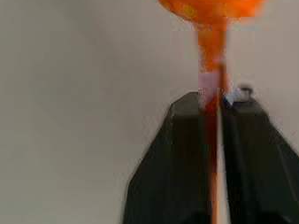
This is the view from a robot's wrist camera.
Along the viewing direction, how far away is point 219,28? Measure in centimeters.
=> 8.0cm
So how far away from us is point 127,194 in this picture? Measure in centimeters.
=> 6.9cm
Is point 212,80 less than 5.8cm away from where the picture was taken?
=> No
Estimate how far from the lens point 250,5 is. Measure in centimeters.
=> 7.5cm
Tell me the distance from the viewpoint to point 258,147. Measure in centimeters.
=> 7.0cm
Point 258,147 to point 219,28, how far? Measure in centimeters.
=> 2.9cm
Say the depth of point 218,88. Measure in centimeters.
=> 8.6cm
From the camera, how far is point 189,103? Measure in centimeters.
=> 8.8cm
